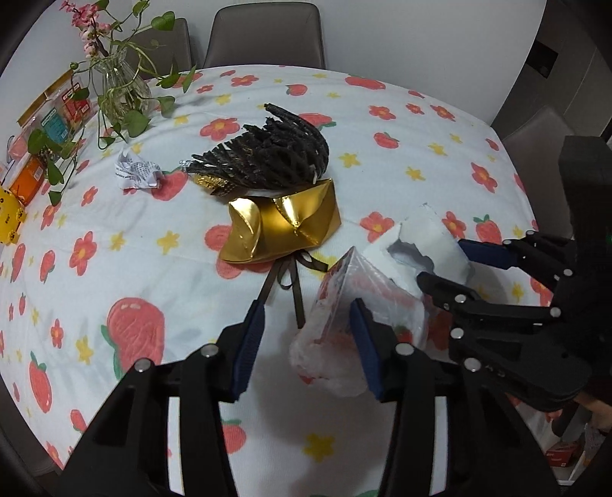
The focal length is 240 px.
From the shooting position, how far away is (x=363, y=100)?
1.048 ft

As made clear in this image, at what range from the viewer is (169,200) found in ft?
0.71

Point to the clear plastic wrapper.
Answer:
[344,325]

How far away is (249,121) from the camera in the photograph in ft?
0.91

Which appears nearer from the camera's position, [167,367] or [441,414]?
[167,367]

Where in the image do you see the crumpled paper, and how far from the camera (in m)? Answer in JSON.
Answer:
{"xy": [136, 172], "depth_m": 0.202}

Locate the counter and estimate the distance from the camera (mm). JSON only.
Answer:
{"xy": [402, 126], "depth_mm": 293}

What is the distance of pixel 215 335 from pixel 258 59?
877mm

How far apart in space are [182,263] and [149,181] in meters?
0.10

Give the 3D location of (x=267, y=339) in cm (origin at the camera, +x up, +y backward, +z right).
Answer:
(-6.8, -16.5, -3.0)

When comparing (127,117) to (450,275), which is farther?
(127,117)

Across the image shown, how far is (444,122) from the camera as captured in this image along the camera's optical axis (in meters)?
0.32

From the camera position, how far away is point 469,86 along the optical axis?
24.98 inches

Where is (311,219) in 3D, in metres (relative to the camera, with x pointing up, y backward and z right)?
(0.023, -0.182, 0.003)

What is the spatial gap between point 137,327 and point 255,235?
13.8cm

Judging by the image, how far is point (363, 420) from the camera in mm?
139

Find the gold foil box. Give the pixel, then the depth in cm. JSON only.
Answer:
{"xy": [283, 229], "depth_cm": 17.3}

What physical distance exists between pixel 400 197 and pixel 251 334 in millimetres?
206

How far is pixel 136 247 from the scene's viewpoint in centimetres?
19.0

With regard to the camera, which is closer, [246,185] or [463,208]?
[246,185]

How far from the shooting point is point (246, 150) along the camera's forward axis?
0.16 metres
